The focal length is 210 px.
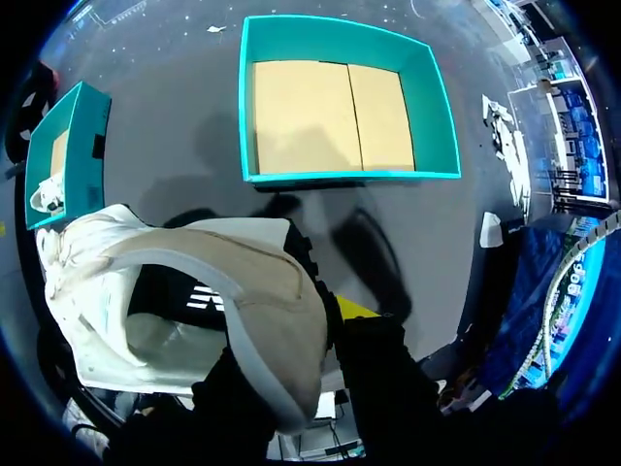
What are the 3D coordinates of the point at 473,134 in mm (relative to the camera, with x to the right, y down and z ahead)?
(1577, -882, 1445)

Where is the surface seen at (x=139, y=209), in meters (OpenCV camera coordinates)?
(-0.376, -0.030, 0.321)

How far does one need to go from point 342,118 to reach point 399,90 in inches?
7.49

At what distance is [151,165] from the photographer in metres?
0.318

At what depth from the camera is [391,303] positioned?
0.469 metres

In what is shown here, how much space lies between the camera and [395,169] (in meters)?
0.419

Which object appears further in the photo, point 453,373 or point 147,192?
point 453,373

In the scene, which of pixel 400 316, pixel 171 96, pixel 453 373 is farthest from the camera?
pixel 453 373

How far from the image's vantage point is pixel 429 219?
0.463 metres

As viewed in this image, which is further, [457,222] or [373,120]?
[457,222]

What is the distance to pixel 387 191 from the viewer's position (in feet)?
1.406

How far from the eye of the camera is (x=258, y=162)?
14.27 inches

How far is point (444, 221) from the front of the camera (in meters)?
0.476

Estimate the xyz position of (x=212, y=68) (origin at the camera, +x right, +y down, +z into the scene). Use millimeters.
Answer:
(-224, -341, 315)

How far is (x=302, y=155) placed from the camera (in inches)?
14.83

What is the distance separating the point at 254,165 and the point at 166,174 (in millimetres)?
201

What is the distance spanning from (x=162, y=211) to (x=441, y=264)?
69.6 cm

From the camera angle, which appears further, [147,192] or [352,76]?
[352,76]

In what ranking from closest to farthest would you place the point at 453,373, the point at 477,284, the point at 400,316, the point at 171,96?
the point at 171,96, the point at 400,316, the point at 477,284, the point at 453,373

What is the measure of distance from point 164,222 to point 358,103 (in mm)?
479

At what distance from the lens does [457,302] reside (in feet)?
1.767

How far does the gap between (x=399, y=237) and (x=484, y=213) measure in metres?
1.875

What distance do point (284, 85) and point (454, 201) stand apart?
51.7 centimetres
